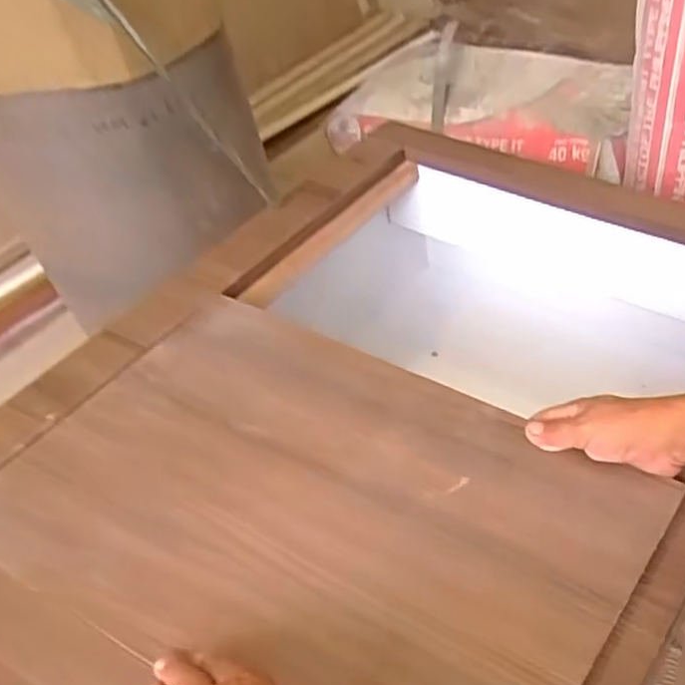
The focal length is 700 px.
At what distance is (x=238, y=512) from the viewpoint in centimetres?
58.6

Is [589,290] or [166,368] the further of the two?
[589,290]

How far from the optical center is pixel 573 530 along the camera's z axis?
0.51 meters

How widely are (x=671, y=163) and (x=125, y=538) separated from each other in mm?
850

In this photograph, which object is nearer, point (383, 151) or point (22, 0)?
point (22, 0)

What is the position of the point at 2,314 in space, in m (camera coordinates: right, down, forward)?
(-0.467, -0.012, 1.200)

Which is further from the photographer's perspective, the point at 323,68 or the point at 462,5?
the point at 462,5

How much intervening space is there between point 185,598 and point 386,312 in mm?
738

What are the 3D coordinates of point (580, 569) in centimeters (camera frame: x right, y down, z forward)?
(17.9, 16.9, 48.1)

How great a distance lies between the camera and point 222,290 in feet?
2.69

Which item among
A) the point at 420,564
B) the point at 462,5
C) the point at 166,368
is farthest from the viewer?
the point at 462,5

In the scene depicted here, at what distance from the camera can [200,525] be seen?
581mm

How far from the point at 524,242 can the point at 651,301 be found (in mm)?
201

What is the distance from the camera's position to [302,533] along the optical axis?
0.56 metres

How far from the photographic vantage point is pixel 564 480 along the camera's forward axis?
0.55 m

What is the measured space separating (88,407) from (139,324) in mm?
109

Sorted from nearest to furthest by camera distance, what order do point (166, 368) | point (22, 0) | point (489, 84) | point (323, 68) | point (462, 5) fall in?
point (166, 368), point (22, 0), point (489, 84), point (323, 68), point (462, 5)

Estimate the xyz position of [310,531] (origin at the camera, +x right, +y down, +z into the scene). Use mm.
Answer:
(-22, 153, 557)

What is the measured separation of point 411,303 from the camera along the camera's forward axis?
118.1 cm

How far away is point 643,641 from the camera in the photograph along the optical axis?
440 mm

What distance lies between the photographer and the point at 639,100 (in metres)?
1.00

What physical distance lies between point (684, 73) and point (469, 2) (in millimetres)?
1180

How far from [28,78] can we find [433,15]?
4.305ft
